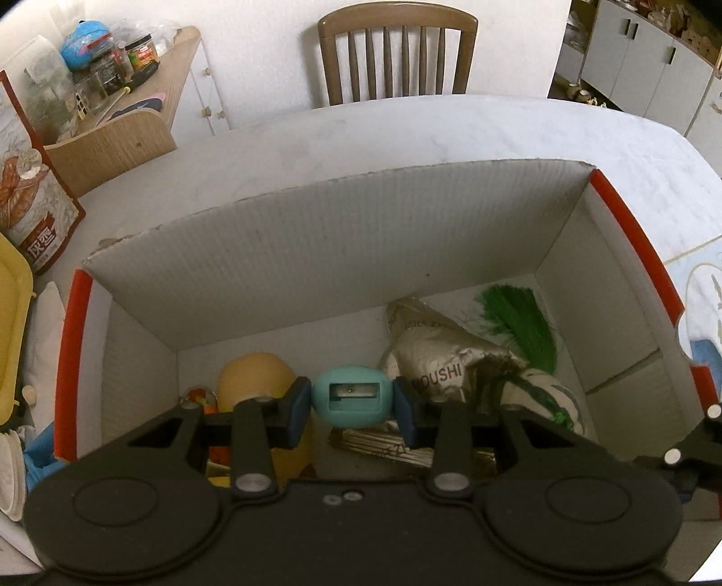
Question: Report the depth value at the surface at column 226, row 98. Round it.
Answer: Maybe 0.79 m.

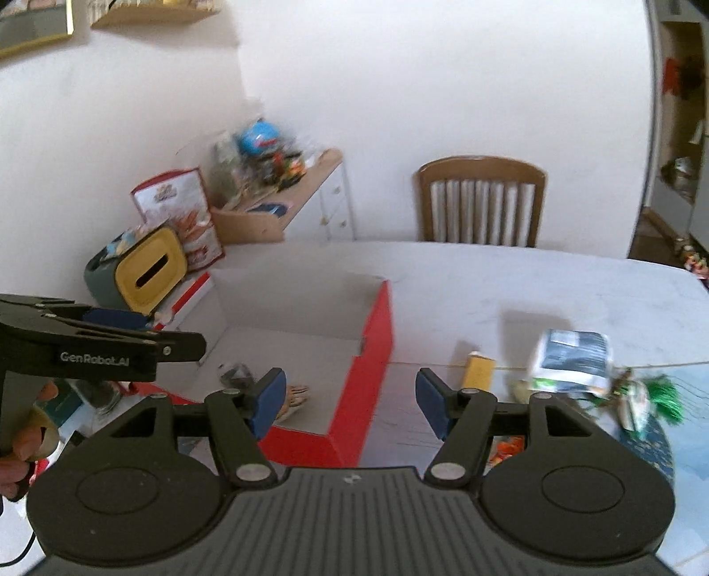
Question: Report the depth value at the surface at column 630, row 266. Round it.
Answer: Maybe 0.47 m.

